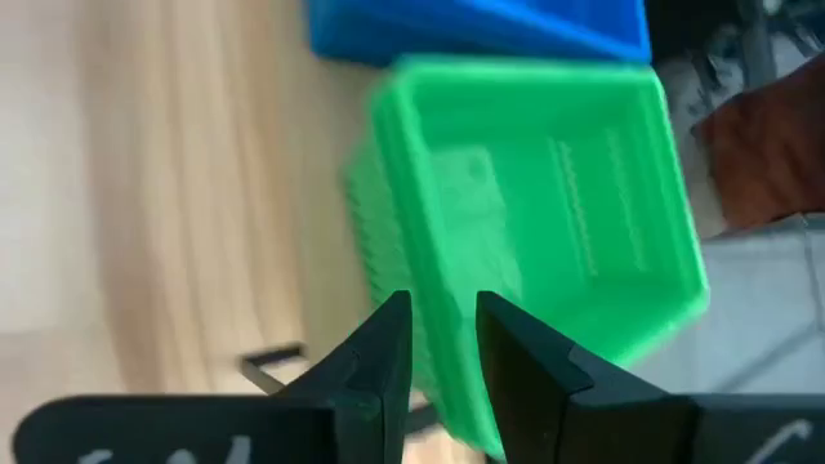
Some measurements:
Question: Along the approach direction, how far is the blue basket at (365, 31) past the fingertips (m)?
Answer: Approx. 0.076 m.

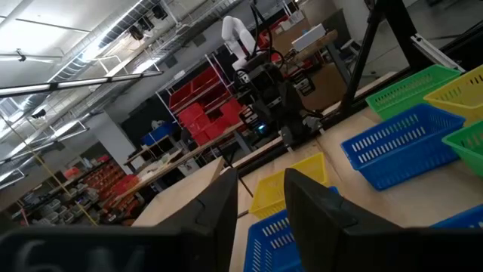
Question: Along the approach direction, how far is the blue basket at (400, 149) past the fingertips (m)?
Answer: Approx. 0.220 m.

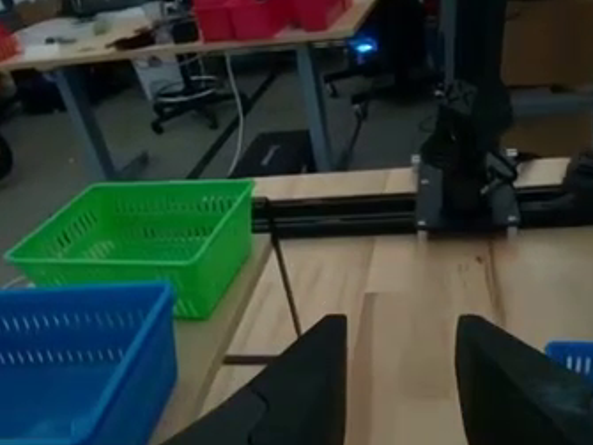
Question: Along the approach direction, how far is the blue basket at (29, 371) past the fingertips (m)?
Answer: Approx. 0.211 m.

